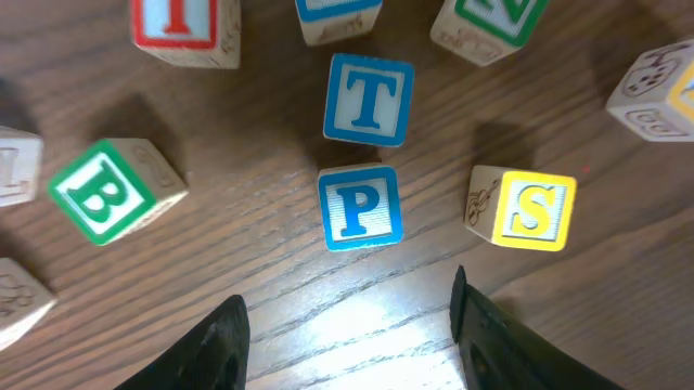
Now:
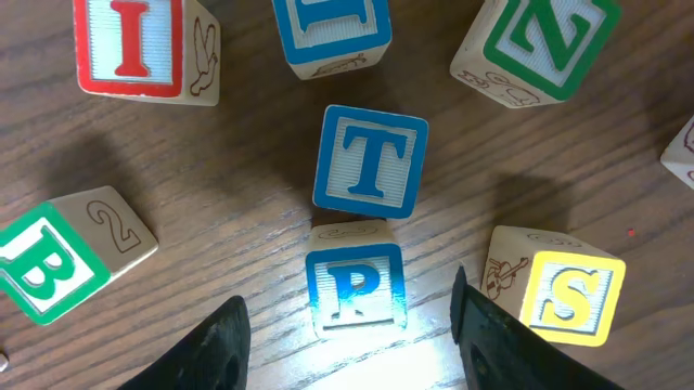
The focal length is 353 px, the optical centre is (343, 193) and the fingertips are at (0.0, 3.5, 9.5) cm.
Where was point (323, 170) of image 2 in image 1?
[331, 107]
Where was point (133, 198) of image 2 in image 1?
[167, 150]
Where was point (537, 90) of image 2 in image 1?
[498, 40]
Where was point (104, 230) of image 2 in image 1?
[148, 168]
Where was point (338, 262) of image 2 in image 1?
[345, 184]
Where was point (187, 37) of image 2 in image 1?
[220, 2]
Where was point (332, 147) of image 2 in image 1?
[338, 88]
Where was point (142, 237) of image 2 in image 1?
[175, 180]
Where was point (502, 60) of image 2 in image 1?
[470, 16]
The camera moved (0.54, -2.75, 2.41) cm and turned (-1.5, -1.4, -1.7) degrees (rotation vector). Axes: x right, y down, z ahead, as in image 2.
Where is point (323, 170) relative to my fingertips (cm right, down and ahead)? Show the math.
In image 1: (331, 107)
Lens distortion: small
With the camera's turn undone = (331, 107) rotated by (1.5, 1.4, 1.7) degrees = (342, 97)
Shift in y = 97 - 170 = -73 px
Pixels from centre = 97 - 193 = -96 px
Depth = (focal length * move down - pixels from centre * move ahead) / shift = (353 * (-2.75) - (-96) * 2.41) / (-73) = (-970.75 - (-231.36)) / (-73) = -739.39 / (-73) = 10.1 cm
Right of the camera = (x - centre x) * depth / focal length = (323 - 343) * 10.1 / 353 = -0.6 cm
Down from the camera = (y - centre y) * depth / focal length = (170 - 193) * 10.1 / 353 = -0.7 cm
From the fingertips = (right, down, depth) - fingertips = (-0.6, -0.7, 10.1) - (0.0, 3.5, 9.5) = (-0.6, -4.2, 0.6) cm
Between the fingers? no
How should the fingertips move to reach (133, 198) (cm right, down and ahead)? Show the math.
In image 1: (167, 150)
Lens distortion: small
With the camera's turn undone = (167, 150) rotated by (1.5, 1.4, 1.7) degrees = (178, 136)
Shift in y = 136 - 198 = -62 px
Pixels from centre = 136 - 193 = -57 px
Depth = (focal length * move down - pixels from centre * move ahead) / shift = (353 * (-2.75) - (-57) * 2.41) / (-62) = (-970.75 - (-137.37)) / (-62) = -833.38 / (-62) = 13.4 cm
Right of the camera = (x - centre x) * depth / focal length = (133 - 343) * 13.4 / 353 = -8.0 cm
Down from the camera = (y - centre y) * depth / focal length = (198 - 193) * 13.4 / 353 = 0.2 cm
From the fingertips = (right, down, depth) - fingertips = (-8.0, 0.2, 13.4) - (0.0, 3.5, 9.5) = (-8.0, -3.3, 3.9) cm
Between the fingers? no
